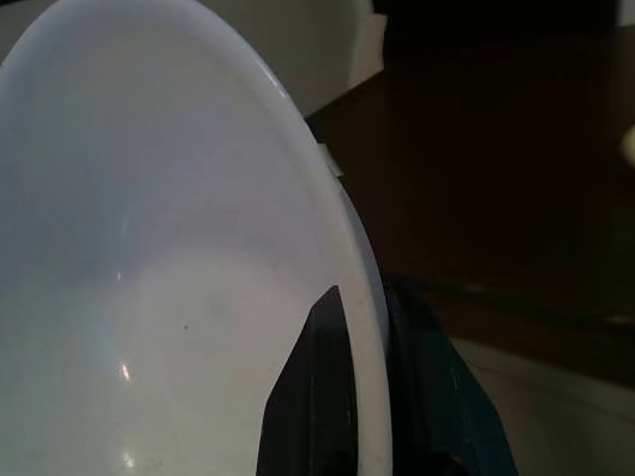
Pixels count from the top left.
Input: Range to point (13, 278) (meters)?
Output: I'd estimate 0.146 m.
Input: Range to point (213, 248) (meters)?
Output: I'd estimate 0.133 m.
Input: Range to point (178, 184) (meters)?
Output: I'd estimate 0.131 m.
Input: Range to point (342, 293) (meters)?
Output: I'd estimate 0.070 m.
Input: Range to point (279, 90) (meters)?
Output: I'd estimate 0.071 m.
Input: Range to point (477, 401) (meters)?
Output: I'd estimate 0.070 m.
